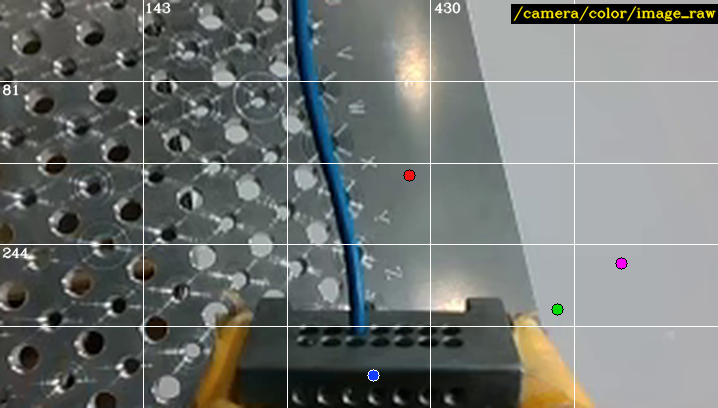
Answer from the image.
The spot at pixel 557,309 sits 291 mm from the camera.
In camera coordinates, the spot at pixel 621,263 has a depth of 299 mm.
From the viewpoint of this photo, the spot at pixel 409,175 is 275 mm away.
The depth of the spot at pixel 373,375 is 107 mm.
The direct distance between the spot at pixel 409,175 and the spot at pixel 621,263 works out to 94 mm.
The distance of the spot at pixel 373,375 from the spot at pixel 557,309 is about 199 mm.
